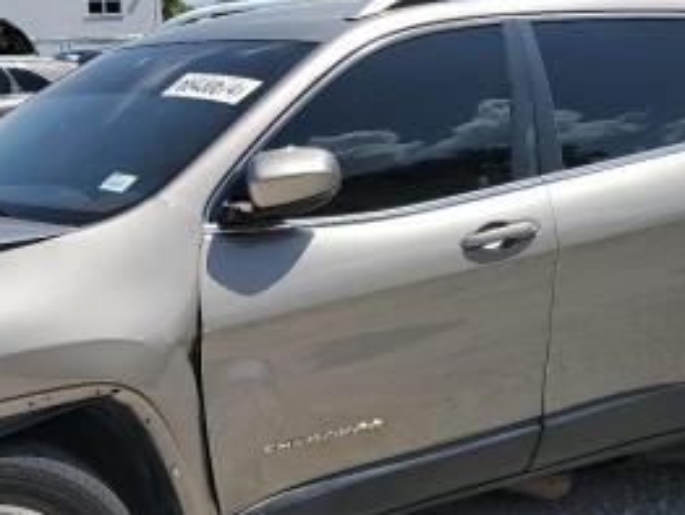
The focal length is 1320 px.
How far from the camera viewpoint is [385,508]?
3868 millimetres

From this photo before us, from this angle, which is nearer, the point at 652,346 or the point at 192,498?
the point at 192,498

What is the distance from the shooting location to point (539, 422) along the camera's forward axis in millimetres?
4192

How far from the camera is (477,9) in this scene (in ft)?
13.9

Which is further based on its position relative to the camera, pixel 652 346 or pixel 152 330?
pixel 652 346

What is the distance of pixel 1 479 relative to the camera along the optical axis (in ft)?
10.3

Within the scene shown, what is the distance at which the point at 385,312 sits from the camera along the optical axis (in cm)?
376

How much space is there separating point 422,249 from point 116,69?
1346 mm

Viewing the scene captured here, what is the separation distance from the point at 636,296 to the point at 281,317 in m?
1.35

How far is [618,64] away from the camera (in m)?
4.51

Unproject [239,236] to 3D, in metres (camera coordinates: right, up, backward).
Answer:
(-0.28, 0.06, -3.57)

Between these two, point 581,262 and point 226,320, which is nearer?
point 226,320

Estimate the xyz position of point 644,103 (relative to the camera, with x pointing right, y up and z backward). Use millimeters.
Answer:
(971, 492, -4525)

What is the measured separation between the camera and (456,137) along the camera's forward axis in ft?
13.3

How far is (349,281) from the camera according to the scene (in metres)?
3.69

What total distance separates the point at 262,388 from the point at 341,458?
0.36 meters

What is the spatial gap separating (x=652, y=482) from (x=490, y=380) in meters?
1.56

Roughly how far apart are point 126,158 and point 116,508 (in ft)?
3.44

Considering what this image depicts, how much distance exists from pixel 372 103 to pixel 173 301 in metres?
0.91

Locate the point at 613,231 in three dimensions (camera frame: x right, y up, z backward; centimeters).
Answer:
(83, 7, -426)

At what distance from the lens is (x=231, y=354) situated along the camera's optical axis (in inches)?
137
